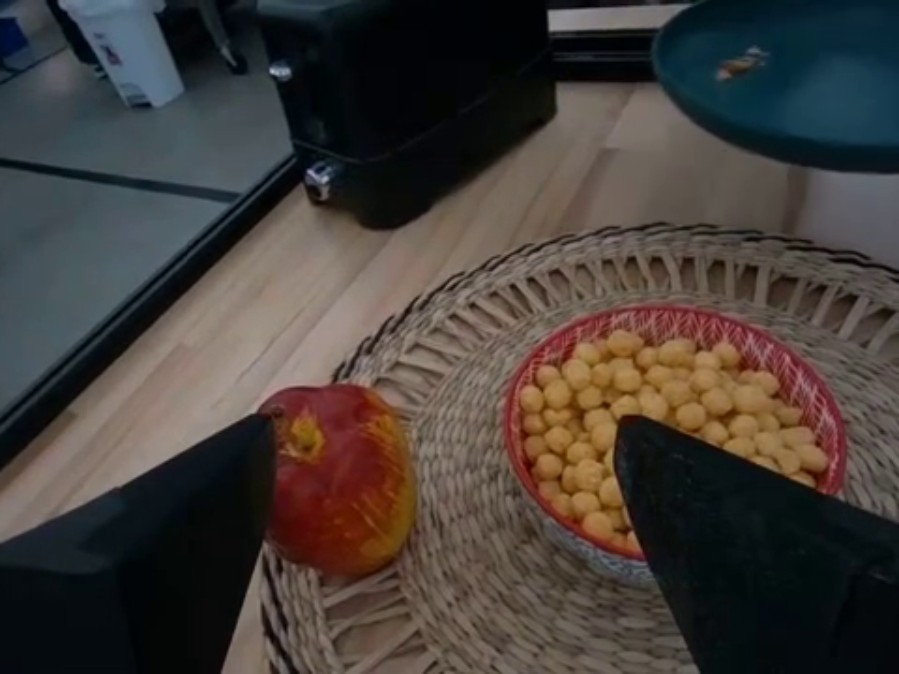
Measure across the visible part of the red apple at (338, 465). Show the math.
Real span ~ 7.4 cm
Endpoints: (334, 384), (345, 573)
Span in the image = sqrt((345 - 334)**2 + (573 - 384)**2) = 189 px
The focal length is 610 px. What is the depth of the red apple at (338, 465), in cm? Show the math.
Depth = focal length * real span / span in the image = 610 * 7.4 / 189 = 23.9 cm
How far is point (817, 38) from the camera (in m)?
0.369
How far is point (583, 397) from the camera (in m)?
0.252
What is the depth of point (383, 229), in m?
0.478
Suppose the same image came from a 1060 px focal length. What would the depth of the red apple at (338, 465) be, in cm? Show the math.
Depth = focal length * real span / span in the image = 1060 * 7.4 / 189 = 41.5 cm
